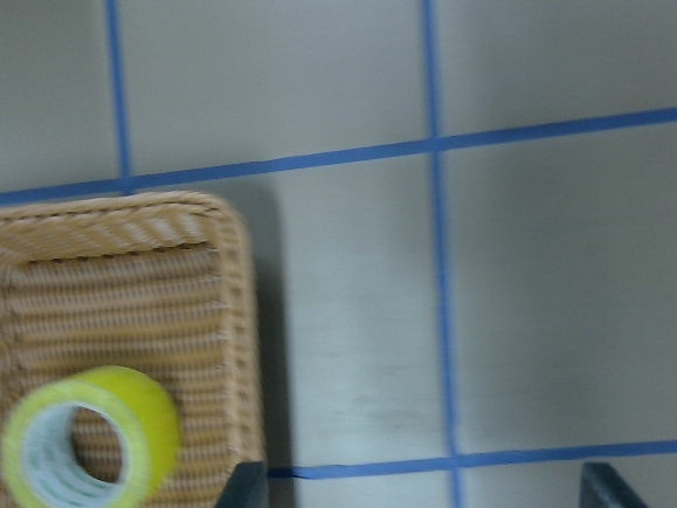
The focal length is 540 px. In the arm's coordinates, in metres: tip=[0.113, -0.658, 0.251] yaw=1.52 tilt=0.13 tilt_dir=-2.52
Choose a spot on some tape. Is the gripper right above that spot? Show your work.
Tape: pixel (55, 492)
Spot straight below the gripper: (424, 354)
Gap right in the picture ≈ -0.272 m
Gap up in the picture ≈ -0.093 m
Picture right, in the arm's axes = (cos(yaw), sin(yaw)) = (cos(1.52), sin(1.52)) = (0.051, 0.999)
Picture up, in the arm's axes = (-sin(yaw), cos(yaw)) = (-0.999, 0.051)
Move = gap right * picture right + gap up * picture up = -0.272 * (0.051, 0.999) + (-0.093) * (-0.999, 0.051) = (0.079, -0.276) m
New position = tip + move = (0.113, -0.658) + (0.079, -0.276) = (0.192, -0.934) m
Distance to move = sqrt(0.079^2 + (-0.276)^2) = 0.287 m
Lined up (within 0.02 m)? 0.287 >= 0.02, so no
